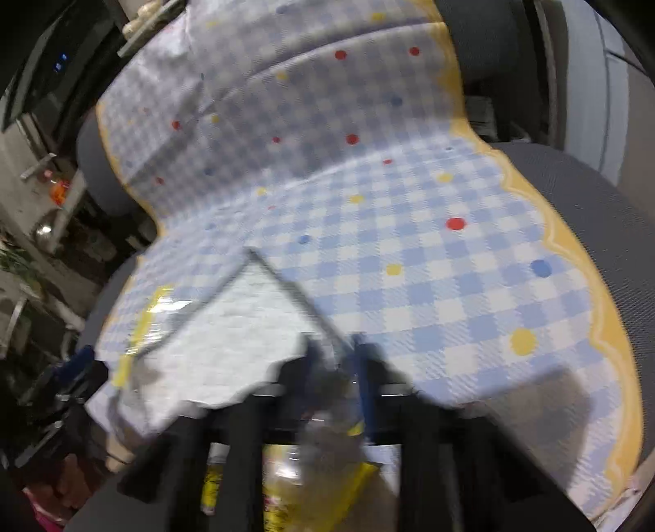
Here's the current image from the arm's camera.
**Question:** Which one is more distant from the lens: the spot at (259, 298) or the spot at (342, 98)?
**Answer:** the spot at (342, 98)

**Question:** Which one is more distant from the lens: the spot at (498, 372) or the spot at (268, 237)?
**Answer:** the spot at (268, 237)

**Question:** Which one is more distant from the lens: the spot at (175, 362) or the spot at (277, 108)?
**Answer:** the spot at (277, 108)

**Question:** Report the point-to-point distance between the spot at (268, 237) and the spot at (452, 345). Report lengths in millimetres. A rough figure will do.
**Answer:** 185 millimetres

